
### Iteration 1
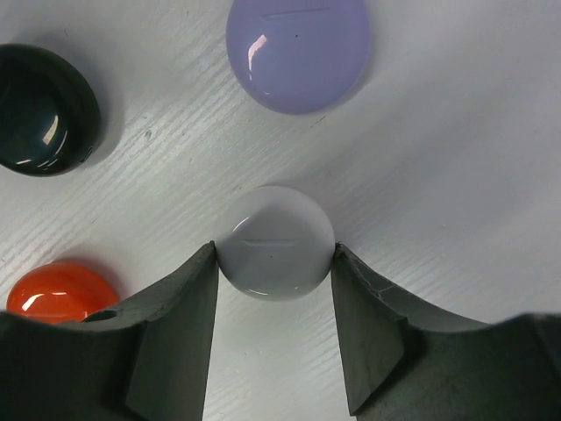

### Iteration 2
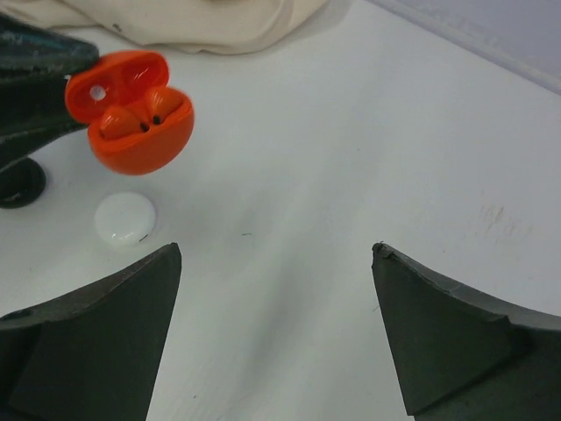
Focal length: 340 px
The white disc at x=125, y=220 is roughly 4.8 cm across.
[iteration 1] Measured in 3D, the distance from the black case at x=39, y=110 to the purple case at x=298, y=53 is 9.5 cm.
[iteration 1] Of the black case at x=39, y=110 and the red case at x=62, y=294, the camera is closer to the black case.
